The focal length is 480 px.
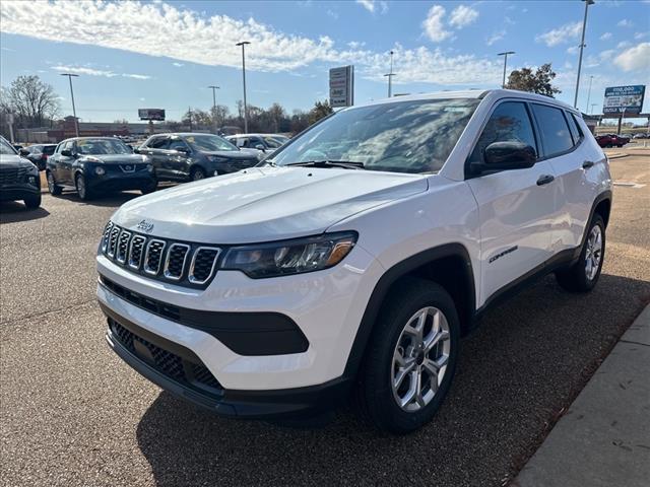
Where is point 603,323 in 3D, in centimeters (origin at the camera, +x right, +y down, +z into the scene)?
(232, 66, 402)

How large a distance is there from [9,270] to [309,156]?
175 inches

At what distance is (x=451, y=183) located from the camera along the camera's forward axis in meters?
2.73

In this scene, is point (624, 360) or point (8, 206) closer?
point (624, 360)

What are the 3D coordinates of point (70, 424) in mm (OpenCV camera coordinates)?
(-1450, 1034, 2754)

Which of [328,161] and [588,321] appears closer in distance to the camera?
[328,161]

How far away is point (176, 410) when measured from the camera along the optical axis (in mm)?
2879

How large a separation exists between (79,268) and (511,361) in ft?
16.3

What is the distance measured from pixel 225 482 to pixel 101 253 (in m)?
1.50

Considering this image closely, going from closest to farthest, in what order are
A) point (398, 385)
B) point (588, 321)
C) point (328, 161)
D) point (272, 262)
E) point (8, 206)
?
1. point (272, 262)
2. point (398, 385)
3. point (328, 161)
4. point (588, 321)
5. point (8, 206)

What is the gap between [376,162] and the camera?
3070 mm

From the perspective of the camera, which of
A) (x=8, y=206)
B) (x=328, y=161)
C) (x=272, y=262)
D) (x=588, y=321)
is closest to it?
(x=272, y=262)

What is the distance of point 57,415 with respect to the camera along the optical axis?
2846mm

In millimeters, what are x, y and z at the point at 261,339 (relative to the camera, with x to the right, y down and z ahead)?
(-263, 397, 1998)

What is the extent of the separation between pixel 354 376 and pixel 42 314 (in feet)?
11.5

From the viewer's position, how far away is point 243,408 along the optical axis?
206 cm

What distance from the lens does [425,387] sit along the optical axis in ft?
8.75

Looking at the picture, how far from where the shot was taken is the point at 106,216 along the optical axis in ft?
32.3

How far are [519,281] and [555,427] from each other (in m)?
1.09

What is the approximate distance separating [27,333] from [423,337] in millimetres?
3309

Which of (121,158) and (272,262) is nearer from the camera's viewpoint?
(272,262)

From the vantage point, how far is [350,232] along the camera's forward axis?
6.92 ft

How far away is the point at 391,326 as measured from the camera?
7.43ft
